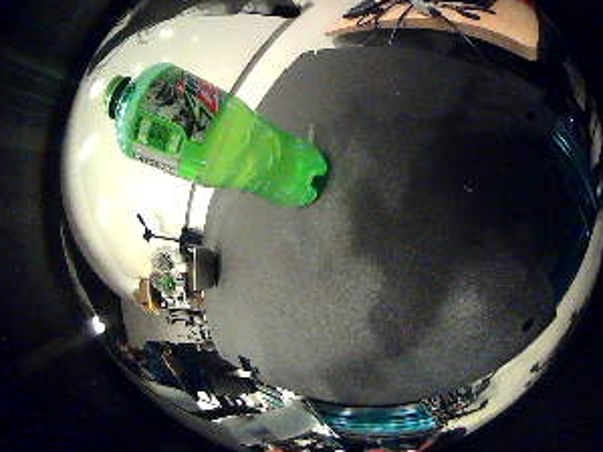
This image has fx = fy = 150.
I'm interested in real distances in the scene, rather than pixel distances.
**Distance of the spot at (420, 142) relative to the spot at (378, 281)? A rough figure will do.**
104 millimetres

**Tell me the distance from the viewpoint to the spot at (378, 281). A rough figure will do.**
97 millimetres

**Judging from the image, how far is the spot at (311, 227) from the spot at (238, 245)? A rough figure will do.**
219 millimetres

